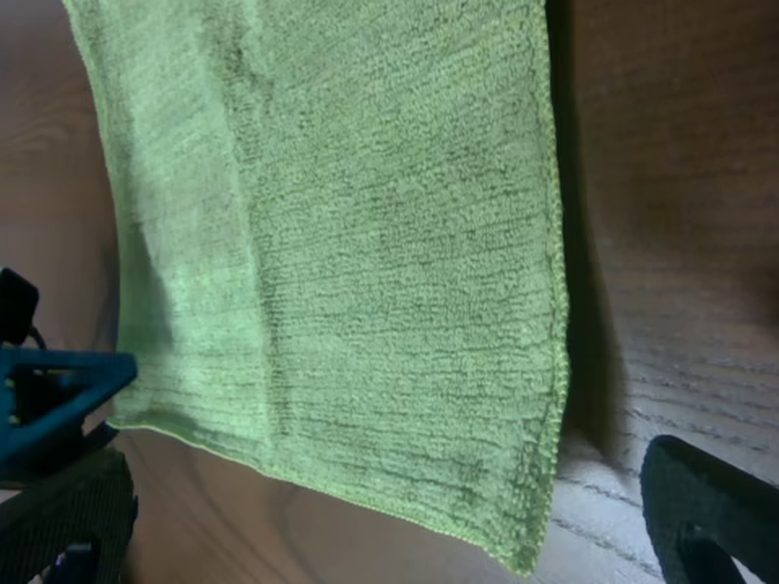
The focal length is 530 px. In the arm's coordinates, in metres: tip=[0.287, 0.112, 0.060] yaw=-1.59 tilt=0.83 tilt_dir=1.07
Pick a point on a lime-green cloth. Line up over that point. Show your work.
Lime-green cloth: at (327, 127)
Spot straight below the gripper: (544, 405)
Error right in the image ≈ -0.088 m
Error up in the image ≈ 0.086 m
Image right, in the arm's axes = (cos(yaw), sin(yaw)) = (cos(-1.59), sin(-1.59)) = (-0.019, -1.000)
Image up, in the arm's axes = (-sin(yaw), cos(yaw)) = (1.000, -0.019)
Move = error right × image right + error up × image up = -0.088 × (-0.019, -1.000) + 0.086 × (1.000, -0.019) = (0.088, 0.086) m
Goal = tip + move = (0.287, 0.112) + (0.088, 0.086) = (0.375, 0.198) m
Length of the move = √(0.088² + 0.086²) = 0.123 m
Lined up already (within 0.02 m)? 0.123 ≥ 0.02, so no
